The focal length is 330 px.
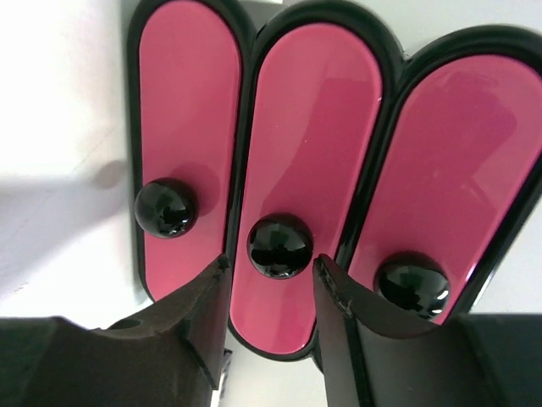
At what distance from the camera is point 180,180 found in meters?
0.161

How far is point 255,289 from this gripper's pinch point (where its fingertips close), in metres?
0.038

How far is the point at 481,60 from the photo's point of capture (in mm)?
106

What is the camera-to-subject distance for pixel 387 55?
113mm

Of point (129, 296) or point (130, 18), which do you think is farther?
point (129, 296)

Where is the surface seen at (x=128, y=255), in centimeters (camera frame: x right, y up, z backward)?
(-8.8, -3.0, -19.8)

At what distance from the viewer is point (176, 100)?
14.3 cm

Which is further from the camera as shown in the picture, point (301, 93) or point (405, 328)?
point (301, 93)

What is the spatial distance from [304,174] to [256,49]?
0.052m

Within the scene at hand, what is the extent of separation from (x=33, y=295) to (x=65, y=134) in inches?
2.77

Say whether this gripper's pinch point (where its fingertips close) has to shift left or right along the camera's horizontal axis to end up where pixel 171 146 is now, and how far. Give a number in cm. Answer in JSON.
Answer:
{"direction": "left", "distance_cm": 4.6}

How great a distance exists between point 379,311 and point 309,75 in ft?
0.278

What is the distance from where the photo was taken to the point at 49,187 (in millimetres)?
133

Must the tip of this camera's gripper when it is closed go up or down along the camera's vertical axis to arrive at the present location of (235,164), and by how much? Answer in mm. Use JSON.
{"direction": "up", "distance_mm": 42}

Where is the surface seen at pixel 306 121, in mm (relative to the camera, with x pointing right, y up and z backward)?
(12, 33, -129)

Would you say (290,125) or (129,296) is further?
(129,296)

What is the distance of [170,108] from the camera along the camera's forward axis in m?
0.146

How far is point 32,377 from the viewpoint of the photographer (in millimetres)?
31

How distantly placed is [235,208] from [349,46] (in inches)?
3.39

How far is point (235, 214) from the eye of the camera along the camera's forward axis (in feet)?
0.534

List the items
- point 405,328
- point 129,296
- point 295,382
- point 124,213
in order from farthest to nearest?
point 295,382, point 129,296, point 124,213, point 405,328

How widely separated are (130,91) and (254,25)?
0.066 m

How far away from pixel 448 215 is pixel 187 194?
0.112 metres

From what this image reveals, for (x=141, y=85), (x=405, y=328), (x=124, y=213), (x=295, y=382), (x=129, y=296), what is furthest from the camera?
(x=295, y=382)

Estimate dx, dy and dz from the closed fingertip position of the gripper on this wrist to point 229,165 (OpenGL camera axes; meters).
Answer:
(-0.019, 0.041, -0.001)

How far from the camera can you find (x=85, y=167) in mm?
147

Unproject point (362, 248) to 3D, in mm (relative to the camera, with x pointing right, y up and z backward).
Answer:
(38, -19, -146)
